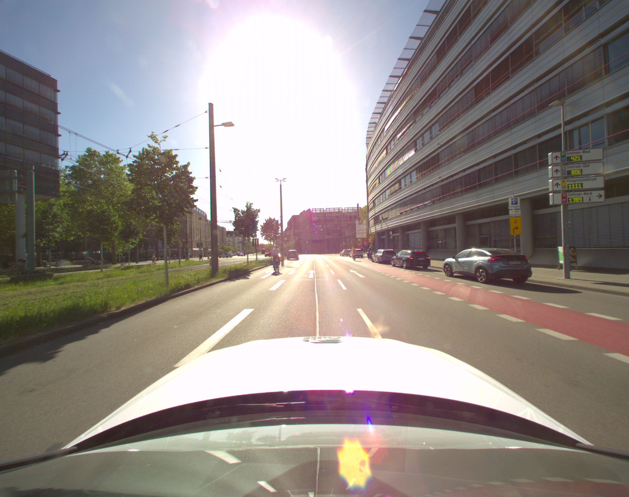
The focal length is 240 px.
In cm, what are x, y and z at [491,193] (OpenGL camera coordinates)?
(1256, 388, -1711)

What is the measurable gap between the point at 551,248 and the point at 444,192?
394 inches

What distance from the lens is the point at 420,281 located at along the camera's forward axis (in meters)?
10.8

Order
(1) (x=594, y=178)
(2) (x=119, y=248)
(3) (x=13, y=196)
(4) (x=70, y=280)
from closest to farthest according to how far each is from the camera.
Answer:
1. (1) (x=594, y=178)
2. (4) (x=70, y=280)
3. (3) (x=13, y=196)
4. (2) (x=119, y=248)

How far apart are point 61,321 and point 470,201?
23.3 metres

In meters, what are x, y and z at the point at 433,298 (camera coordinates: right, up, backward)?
(3.47, -1.53, -7.12)

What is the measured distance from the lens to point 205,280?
1080 centimetres

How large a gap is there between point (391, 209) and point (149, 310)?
33.3 metres

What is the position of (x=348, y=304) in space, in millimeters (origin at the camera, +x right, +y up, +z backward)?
(824, -1564, -6513)

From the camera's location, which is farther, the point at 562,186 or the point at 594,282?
the point at 562,186

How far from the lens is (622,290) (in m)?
7.23

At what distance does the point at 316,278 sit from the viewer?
486 inches

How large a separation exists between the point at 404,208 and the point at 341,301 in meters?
26.5

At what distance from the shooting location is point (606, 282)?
28.0ft

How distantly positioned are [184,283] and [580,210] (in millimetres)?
20683

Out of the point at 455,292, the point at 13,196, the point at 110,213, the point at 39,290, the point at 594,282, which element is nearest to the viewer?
the point at 455,292

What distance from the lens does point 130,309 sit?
5938 millimetres

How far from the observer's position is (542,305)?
5.97 m

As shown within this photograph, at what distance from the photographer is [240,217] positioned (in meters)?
20.2

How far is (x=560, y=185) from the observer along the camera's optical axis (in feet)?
32.1

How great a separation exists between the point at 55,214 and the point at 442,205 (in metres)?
42.0

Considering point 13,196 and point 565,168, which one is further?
point 13,196
